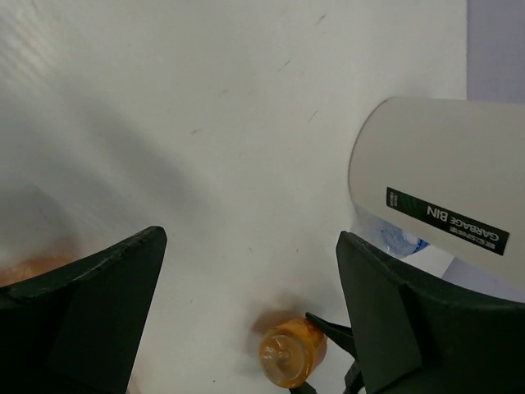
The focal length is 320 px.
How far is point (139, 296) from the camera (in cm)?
12.1
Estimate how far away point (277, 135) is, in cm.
30.6
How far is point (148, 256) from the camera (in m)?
0.13
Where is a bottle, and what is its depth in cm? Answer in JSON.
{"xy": [292, 349], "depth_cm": 36.0}
